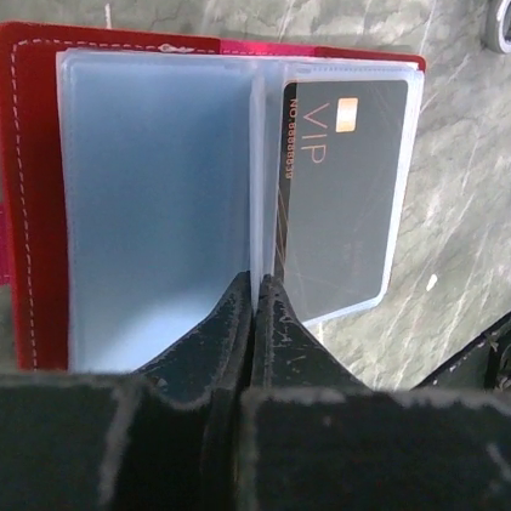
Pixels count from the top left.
In terms of distance to the camera, between the red-handled wrench and the dark credit card the larger belongs to the red-handled wrench.
From one end to the other, the dark credit card is roughly 7.9 cm.
